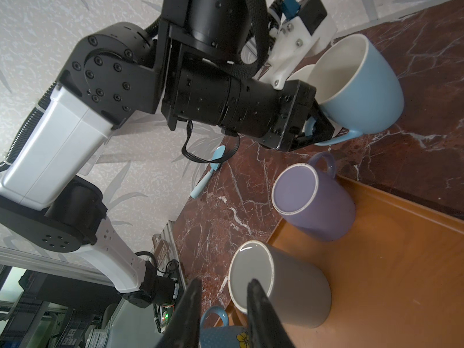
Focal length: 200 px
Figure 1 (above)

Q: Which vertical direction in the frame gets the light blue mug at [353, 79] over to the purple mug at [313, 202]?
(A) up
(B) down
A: (B) down
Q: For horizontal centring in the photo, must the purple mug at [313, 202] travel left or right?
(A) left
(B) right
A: (A) left
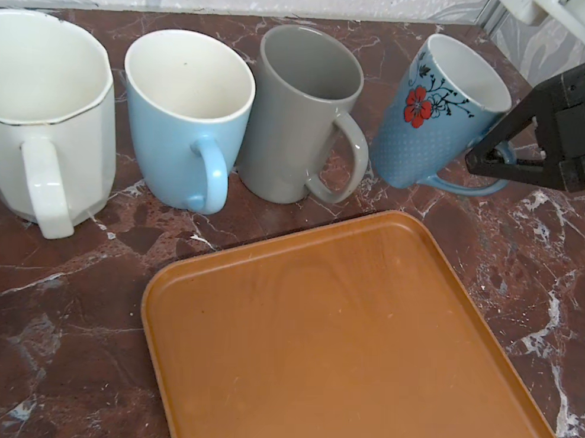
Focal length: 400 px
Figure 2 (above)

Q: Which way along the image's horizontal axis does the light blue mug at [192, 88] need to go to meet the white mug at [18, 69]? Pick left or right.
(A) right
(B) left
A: (B) left
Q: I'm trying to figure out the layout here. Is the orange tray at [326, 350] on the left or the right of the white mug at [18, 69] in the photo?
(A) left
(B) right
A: (B) right
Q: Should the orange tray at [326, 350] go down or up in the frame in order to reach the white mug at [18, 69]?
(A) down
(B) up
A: (B) up
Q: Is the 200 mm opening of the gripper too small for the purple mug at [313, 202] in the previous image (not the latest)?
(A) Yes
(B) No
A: (B) No
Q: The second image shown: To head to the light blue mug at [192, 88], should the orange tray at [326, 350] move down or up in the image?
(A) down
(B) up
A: (B) up
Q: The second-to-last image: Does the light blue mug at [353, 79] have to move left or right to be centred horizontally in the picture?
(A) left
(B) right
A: (A) left
